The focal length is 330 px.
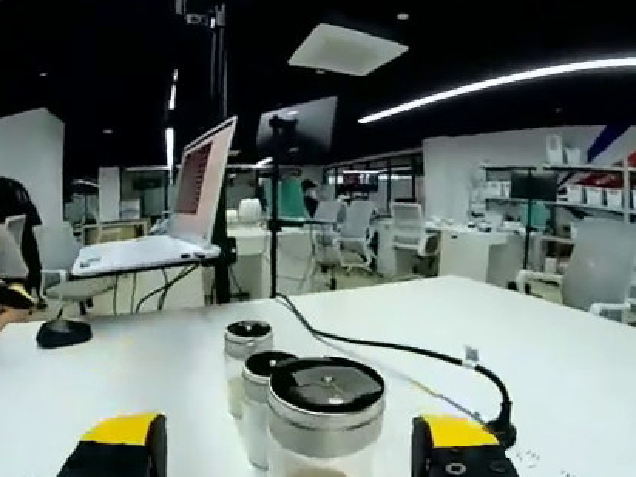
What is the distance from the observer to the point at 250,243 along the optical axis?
2109 mm

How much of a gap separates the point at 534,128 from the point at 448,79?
190.1 centimetres

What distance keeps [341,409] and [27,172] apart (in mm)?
4959

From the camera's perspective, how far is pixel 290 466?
120mm

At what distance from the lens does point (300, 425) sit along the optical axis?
117 millimetres

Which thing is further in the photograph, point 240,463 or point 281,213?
point 281,213

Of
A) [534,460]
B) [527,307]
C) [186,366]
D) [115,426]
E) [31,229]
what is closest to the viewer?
[115,426]

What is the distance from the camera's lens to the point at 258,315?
590 millimetres

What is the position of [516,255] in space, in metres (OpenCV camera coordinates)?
(2.327, 0.139, 3.324)

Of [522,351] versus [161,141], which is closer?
[522,351]

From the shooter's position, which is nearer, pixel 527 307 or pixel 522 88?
pixel 527 307

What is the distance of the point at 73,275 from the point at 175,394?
27.7 centimetres

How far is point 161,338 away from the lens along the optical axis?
45.2 centimetres

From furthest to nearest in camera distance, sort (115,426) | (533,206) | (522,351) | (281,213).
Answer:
(533,206) > (281,213) > (522,351) > (115,426)

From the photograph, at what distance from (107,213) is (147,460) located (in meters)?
5.489

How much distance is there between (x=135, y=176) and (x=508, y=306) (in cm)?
524.8

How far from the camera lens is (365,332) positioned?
0.520 m

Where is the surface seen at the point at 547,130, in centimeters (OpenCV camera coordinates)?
(359.3, -177.8, 399.7)

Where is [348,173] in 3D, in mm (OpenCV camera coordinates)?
(480, -1029, 5102)

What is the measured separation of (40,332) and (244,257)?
174.5 centimetres

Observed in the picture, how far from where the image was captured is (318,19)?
2371mm

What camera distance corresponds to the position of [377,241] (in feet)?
13.575

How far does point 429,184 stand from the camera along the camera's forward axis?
5108mm
